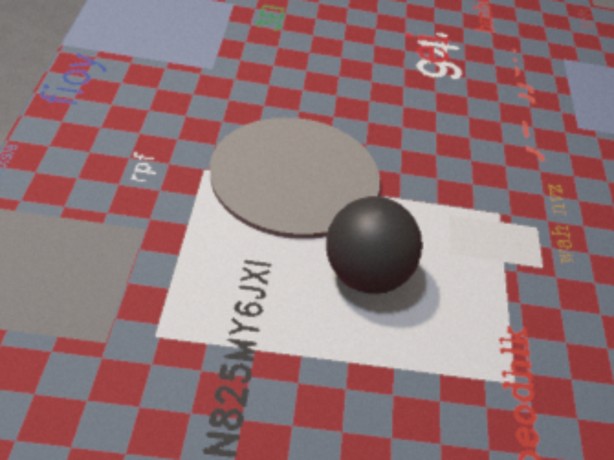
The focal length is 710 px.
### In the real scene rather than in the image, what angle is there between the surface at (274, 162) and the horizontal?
0 degrees

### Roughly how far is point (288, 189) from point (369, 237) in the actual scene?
7.7 centimeters

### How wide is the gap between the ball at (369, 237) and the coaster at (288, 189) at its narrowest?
1.2 centimeters

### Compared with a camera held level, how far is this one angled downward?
46 degrees

